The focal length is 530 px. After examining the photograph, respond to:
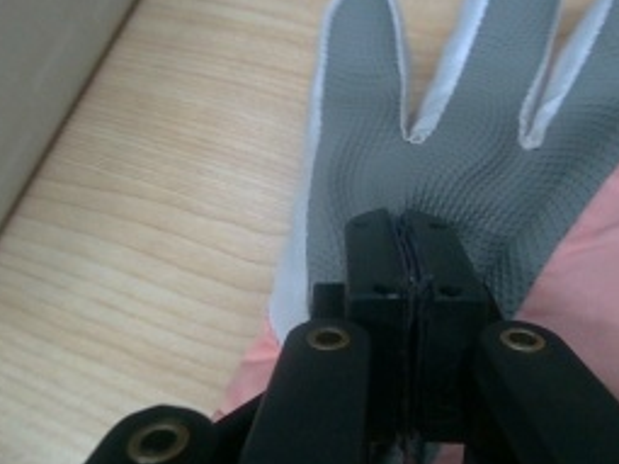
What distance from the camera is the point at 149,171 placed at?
0.626 feet

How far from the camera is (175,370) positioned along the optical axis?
15.8cm

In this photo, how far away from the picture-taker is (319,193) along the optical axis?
0.144m

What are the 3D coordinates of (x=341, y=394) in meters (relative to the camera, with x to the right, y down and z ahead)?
(0.004, 0.019, 0.062)

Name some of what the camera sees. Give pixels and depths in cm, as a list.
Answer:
- palm-up glove [554,185]: 12.7 cm

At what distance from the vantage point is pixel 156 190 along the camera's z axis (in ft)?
0.611

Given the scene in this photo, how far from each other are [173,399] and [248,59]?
0.122 m

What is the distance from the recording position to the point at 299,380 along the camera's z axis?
0.212ft

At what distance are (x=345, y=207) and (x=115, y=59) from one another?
5.30 inches

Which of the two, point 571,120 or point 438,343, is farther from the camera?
point 571,120

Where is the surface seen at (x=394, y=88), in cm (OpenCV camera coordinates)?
(2.5, -4.2, 15.3)

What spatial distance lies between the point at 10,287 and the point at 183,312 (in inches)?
2.69

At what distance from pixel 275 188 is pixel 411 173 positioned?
0.049 m

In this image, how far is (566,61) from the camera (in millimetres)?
138

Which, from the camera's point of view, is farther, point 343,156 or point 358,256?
point 343,156

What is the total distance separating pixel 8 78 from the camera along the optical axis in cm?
18.3

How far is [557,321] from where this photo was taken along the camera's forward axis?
11.1 cm

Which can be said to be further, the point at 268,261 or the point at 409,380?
the point at 268,261
